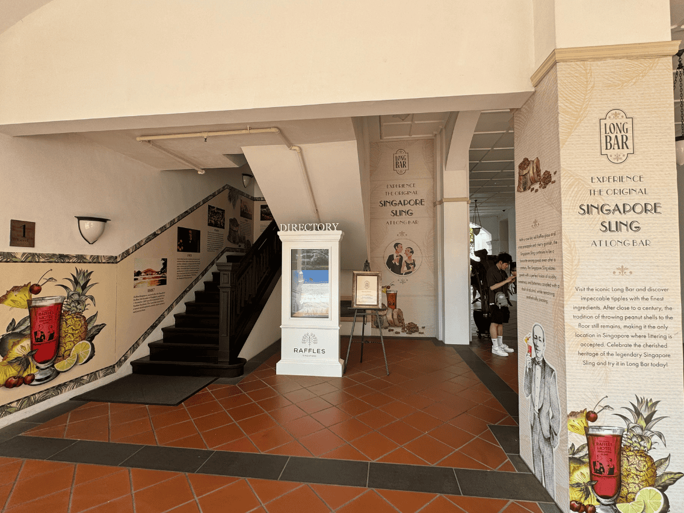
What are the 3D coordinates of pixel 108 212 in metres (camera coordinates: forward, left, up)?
(4.05, 2.88, 0.54)

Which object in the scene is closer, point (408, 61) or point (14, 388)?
point (408, 61)

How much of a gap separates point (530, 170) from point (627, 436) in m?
1.72

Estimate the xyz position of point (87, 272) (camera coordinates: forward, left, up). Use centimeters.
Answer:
(378, 293, -19)

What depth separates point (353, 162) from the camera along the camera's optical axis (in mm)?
3976

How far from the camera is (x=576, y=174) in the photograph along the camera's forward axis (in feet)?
6.05

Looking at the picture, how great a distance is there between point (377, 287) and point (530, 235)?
2.38 metres

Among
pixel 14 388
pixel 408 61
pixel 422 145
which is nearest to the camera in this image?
pixel 408 61

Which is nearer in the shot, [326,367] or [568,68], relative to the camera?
[568,68]

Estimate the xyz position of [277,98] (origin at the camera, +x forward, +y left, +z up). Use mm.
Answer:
(2432, 483, 1188)

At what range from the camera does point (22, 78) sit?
2.77m

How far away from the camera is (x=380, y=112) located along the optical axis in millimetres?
2540

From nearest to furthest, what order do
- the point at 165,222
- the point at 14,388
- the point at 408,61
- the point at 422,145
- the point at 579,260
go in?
the point at 579,260 → the point at 408,61 → the point at 14,388 → the point at 165,222 → the point at 422,145

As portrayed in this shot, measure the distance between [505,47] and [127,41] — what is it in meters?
2.89

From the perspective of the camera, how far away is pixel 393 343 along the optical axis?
5.93 metres

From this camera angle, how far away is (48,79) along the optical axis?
8.90 feet

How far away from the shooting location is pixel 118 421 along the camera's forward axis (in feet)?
10.0

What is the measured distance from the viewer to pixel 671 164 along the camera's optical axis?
177 centimetres

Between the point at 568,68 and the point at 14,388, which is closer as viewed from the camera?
the point at 568,68

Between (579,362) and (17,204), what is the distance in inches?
186

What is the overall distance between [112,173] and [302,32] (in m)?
3.15

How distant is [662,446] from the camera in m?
1.75

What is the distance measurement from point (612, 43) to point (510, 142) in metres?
5.05
